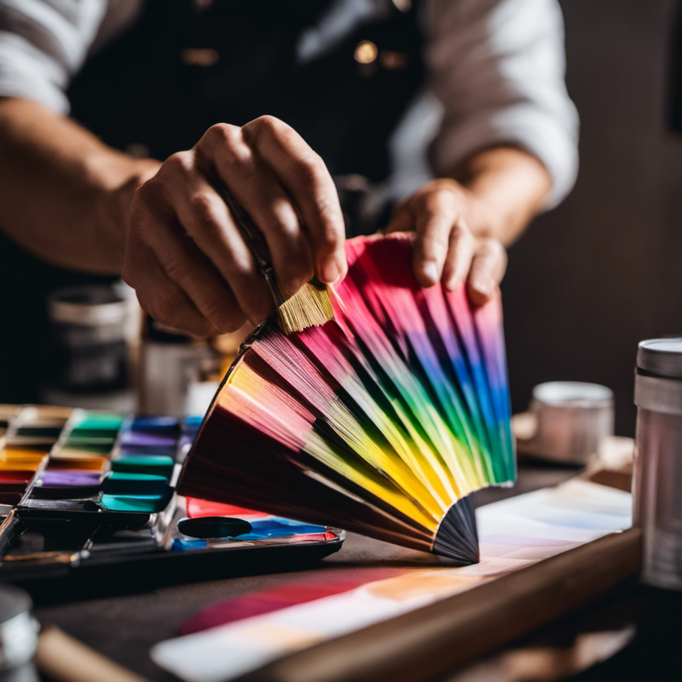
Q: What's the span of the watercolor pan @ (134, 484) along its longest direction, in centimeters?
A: 3.8
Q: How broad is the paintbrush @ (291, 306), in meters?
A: 0.025
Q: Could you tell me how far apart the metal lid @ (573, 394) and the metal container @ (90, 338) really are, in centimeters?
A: 41.1
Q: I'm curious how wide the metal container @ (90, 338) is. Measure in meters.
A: 0.060
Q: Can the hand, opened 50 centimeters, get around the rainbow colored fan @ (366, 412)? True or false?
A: true
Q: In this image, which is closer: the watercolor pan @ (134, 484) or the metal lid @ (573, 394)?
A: watercolor pan
